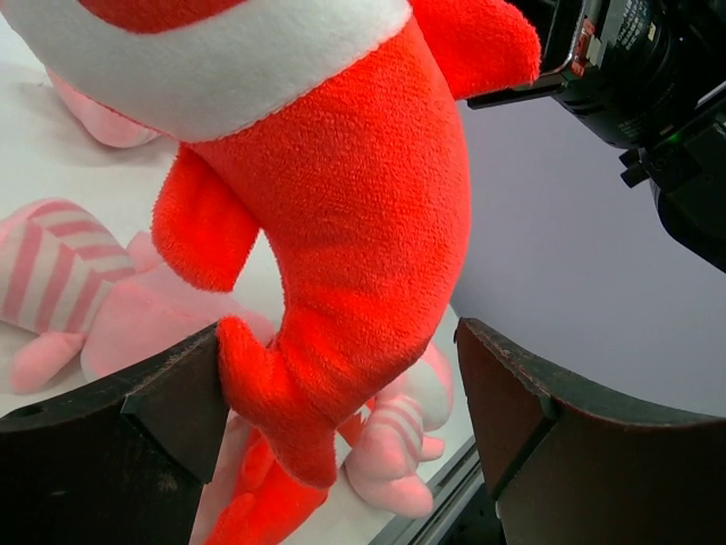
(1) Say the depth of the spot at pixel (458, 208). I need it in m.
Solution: 0.115
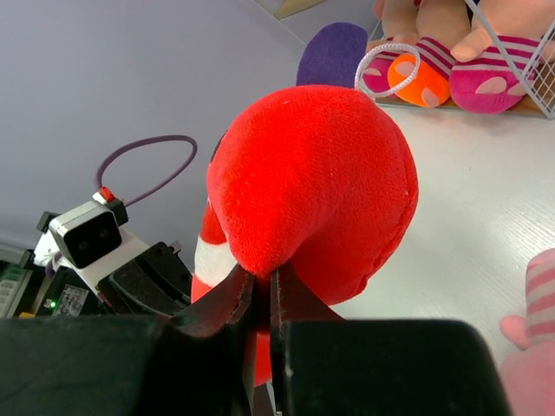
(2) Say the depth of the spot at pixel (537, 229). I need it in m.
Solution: 0.345
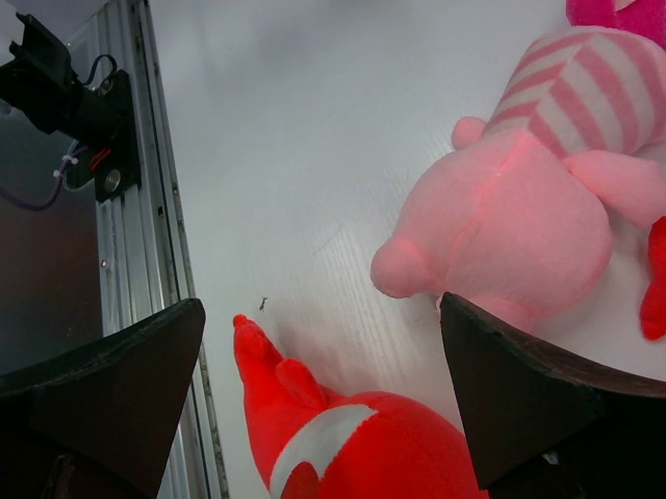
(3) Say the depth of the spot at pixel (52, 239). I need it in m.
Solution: 0.542
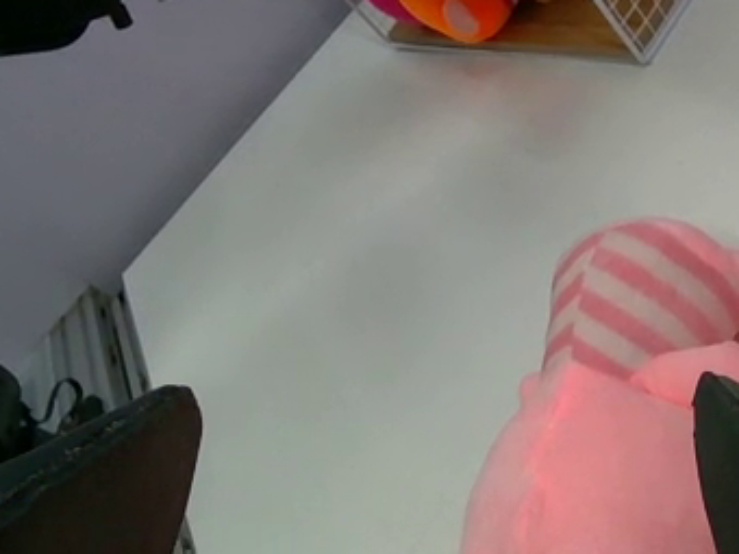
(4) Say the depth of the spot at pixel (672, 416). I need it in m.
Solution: 0.304
